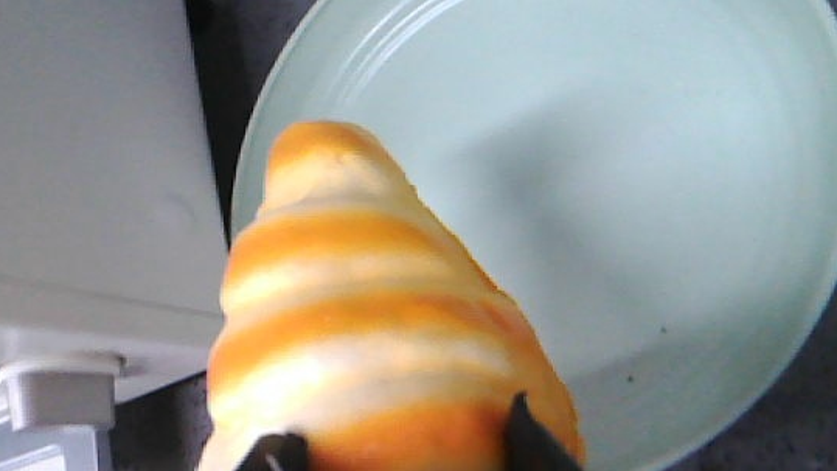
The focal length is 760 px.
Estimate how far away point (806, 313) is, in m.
0.178
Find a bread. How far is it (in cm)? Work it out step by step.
Location: (370, 342)
Edges: (208, 383), (575, 425)
Size in pixels = sqrt((575 - 208)^2 + (425 - 383)^2) = 369 px
Real size: about 6.2 cm
Distance = focal length * real size / size in pixels = 760 * 6.2 / 369 = 12.8 cm
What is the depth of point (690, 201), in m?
0.218
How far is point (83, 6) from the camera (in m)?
0.255
